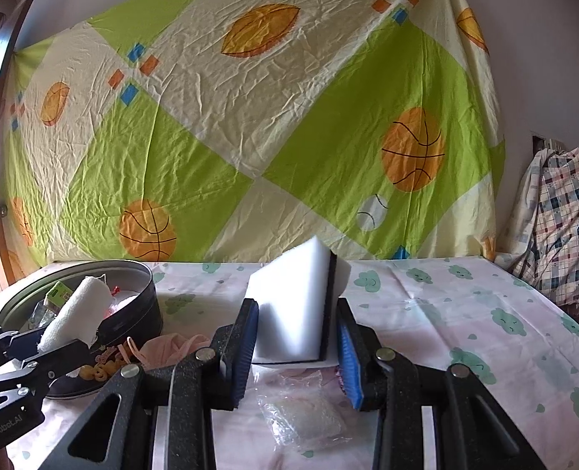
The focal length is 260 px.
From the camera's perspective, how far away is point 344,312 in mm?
100

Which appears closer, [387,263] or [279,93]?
[279,93]

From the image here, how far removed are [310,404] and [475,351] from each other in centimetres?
19.3

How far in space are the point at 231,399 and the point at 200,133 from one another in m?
0.446

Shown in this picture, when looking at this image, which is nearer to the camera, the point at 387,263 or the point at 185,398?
the point at 185,398

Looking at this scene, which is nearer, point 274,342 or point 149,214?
point 274,342

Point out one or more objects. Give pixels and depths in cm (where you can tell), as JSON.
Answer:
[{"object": "tin", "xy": [140, 307], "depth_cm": 24.4}, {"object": "clear plastic bag", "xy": [303, 411]}, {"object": "towel", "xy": [78, 317]}, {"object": "white sponge block", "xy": [294, 311], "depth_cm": 10.6}]

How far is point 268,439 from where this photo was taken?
0.148 meters

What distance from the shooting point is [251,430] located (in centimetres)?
15.6

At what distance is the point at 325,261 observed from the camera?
10.9cm

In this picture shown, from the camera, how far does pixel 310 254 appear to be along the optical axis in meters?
0.113

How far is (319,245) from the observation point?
0.115m

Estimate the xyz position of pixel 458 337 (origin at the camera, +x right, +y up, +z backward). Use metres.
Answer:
(0.199, -0.119, -0.235)

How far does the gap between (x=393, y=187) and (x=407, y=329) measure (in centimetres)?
27.3

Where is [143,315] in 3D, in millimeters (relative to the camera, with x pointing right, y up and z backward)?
(-166, -91, -247)

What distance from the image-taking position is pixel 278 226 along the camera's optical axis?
49.0cm

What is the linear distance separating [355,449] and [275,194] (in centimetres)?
41.2

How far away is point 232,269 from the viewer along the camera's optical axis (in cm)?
48.2
